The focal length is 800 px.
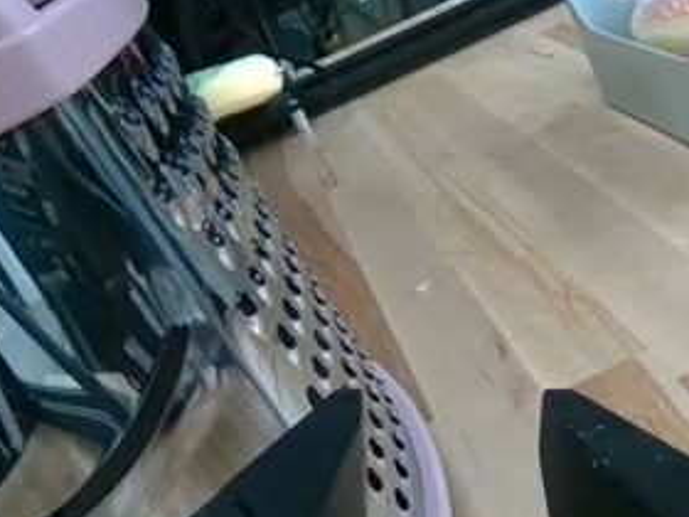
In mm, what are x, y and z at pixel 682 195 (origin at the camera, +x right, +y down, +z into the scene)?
(170, -32, 394)

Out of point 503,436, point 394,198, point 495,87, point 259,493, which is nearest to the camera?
point 259,493

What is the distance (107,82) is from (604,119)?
389 mm

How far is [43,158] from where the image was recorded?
17.0 cm

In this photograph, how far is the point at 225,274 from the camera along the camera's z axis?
0.647ft

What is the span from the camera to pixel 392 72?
756 mm

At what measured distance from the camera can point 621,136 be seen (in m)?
0.472

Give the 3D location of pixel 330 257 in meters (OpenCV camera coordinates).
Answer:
(-0.007, -0.001, 0.481)

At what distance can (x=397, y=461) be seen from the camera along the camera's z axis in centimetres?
25.3

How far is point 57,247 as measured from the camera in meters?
0.177

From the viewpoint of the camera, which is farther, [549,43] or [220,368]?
[549,43]

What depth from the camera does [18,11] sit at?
15.9 centimetres

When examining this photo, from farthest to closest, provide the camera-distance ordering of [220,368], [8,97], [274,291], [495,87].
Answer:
[495,87], [274,291], [220,368], [8,97]

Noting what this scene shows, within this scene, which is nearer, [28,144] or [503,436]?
[28,144]

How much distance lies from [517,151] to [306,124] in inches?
9.94

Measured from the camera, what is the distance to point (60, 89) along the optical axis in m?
0.163

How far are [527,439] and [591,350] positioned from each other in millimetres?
52

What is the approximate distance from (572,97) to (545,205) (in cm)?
14.3

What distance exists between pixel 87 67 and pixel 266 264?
0.079 metres

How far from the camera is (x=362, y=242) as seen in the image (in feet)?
1.579

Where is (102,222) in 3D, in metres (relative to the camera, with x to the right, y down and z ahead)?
(-0.053, -0.008, 0.179)

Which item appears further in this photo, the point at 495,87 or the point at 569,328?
the point at 495,87

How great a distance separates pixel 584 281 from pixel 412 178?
7.57 inches
